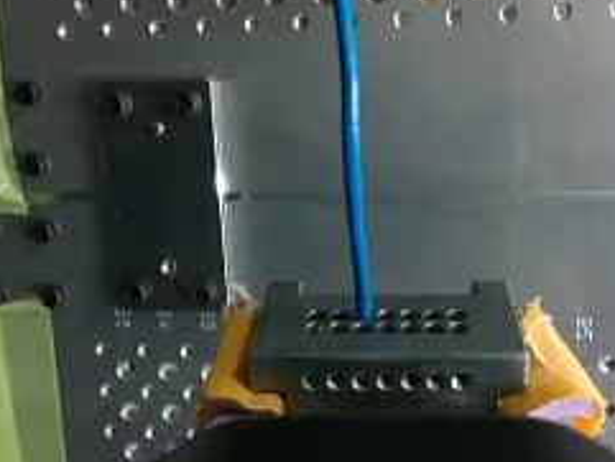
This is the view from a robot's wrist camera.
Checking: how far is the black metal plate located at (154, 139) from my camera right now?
Maybe 31.8 cm.
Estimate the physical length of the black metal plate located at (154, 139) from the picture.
Roughly 9.6 cm.
